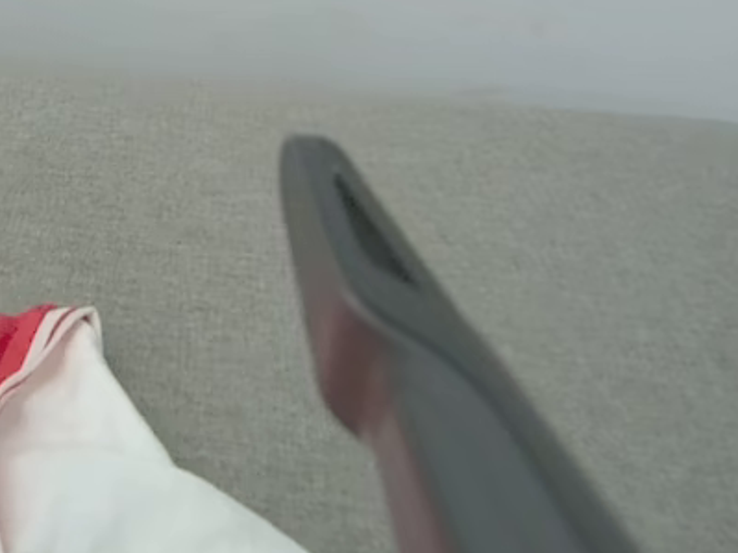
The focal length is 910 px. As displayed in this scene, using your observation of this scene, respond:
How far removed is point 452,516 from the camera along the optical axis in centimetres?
7.6

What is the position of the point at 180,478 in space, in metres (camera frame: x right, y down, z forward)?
(-0.046, 0.050, 0.230)

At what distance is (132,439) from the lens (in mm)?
234

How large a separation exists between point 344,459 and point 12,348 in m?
0.099

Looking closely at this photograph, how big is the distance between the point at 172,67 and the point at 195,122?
0.768ft

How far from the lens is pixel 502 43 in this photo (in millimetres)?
608

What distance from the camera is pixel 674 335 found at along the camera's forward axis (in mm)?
340

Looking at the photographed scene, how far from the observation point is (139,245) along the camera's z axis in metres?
0.315

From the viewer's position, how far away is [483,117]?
430 millimetres

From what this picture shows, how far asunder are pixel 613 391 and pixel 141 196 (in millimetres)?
166

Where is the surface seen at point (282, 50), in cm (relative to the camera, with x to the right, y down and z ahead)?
(-5.3, -14.8, 59.6)

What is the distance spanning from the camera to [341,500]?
0.267 m

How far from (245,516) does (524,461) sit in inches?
6.45

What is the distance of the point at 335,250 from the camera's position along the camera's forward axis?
0.092m

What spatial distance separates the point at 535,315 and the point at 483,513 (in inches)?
10.28

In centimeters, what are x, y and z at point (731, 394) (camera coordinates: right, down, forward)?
(10.6, 3.3, 32.7)

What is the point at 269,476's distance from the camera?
26.5cm
